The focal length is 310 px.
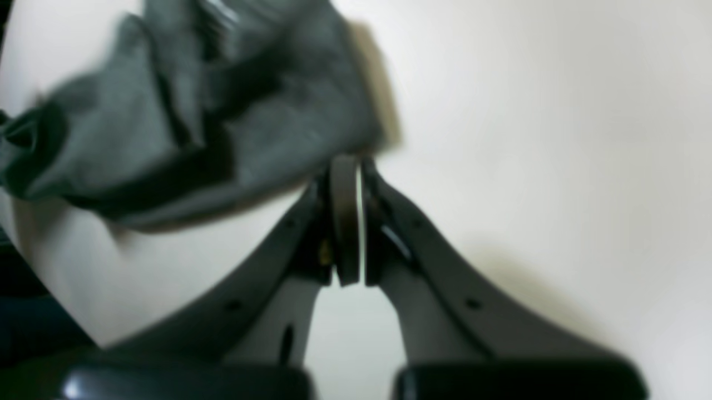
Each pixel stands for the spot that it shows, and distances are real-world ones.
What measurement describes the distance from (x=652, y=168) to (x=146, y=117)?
31.9cm

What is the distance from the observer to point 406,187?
0.166 metres

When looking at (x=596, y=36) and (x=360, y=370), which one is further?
(x=360, y=370)

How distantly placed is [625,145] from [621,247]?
4.3 centimetres

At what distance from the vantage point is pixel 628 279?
12.7 centimetres

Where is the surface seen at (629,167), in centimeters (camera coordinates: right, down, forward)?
(11.3, -1.4, 12.5)

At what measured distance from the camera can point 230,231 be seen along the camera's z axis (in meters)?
0.222

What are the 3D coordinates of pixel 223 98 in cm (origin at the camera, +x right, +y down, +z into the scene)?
(-9.3, -7.2, 21.3)

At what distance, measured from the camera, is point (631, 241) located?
0.126 metres

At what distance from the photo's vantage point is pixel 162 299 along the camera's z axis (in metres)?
0.257

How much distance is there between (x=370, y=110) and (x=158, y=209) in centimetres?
20.0

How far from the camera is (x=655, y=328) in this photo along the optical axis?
0.123m

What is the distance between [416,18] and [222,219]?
0.183 metres

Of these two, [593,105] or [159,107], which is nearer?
[593,105]

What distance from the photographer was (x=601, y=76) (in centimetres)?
12.7

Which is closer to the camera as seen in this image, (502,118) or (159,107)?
(502,118)

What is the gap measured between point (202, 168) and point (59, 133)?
186 millimetres

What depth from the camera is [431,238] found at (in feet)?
0.256

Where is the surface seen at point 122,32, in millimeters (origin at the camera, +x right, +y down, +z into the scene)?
(-204, -146, 262)

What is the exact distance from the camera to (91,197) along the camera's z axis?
28.1 centimetres

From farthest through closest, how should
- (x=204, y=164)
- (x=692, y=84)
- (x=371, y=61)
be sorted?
(x=204, y=164) > (x=371, y=61) > (x=692, y=84)

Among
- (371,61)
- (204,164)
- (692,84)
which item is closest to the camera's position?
(692,84)
